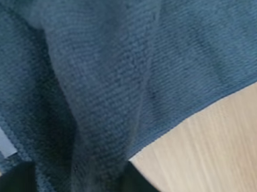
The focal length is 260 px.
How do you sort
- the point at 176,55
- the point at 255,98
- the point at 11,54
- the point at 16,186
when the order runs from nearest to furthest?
the point at 16,186 → the point at 11,54 → the point at 176,55 → the point at 255,98

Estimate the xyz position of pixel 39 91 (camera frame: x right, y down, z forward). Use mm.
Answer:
(-45, -2, 128)

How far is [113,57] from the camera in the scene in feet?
0.298

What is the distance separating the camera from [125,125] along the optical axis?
93mm

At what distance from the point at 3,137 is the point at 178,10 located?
0.396 feet

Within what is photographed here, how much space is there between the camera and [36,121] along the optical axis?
12.9 cm

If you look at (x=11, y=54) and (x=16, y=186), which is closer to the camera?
(x=16, y=186)

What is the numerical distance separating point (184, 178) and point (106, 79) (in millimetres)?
126

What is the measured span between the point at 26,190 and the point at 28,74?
56mm

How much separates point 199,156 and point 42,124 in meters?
0.117

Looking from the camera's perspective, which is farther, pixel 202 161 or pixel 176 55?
pixel 202 161

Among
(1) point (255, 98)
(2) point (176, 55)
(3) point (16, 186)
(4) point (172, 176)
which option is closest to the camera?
(3) point (16, 186)

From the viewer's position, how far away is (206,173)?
19.7 cm

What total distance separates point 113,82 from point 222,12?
0.363 ft

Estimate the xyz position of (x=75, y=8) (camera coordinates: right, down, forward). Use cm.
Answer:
(-2.0, -3.3, 9.8)

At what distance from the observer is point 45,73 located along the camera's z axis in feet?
0.417

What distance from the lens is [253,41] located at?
6.99 inches

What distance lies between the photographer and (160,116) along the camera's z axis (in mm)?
157

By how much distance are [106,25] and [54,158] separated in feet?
0.257

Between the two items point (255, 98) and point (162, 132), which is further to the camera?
point (255, 98)

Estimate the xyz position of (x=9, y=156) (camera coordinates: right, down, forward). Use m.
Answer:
(-0.061, 0.031, 0.127)

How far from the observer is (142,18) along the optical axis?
0.301 ft

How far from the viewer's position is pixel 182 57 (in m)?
0.161
